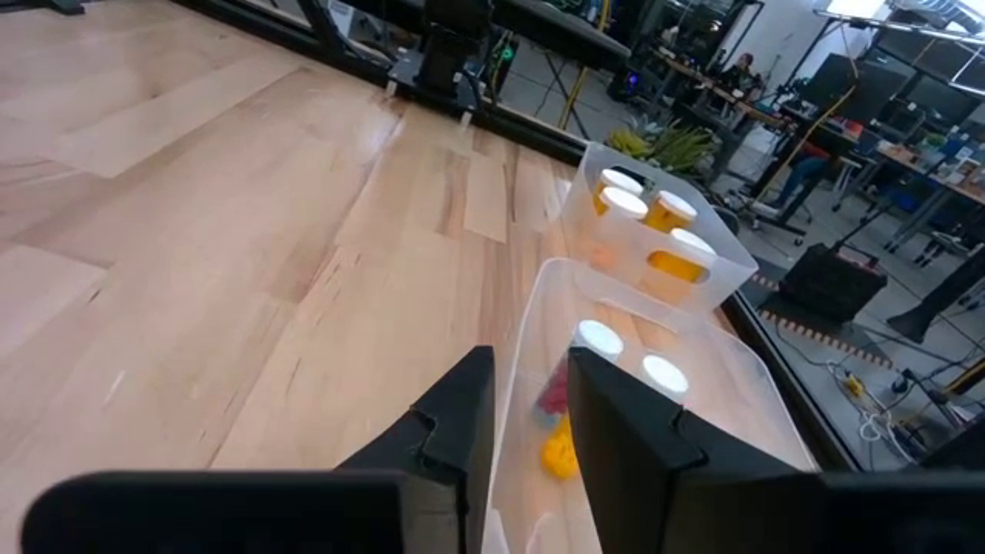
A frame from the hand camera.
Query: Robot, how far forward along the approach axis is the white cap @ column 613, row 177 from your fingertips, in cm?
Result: 41.9
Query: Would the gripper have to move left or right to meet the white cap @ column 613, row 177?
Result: right
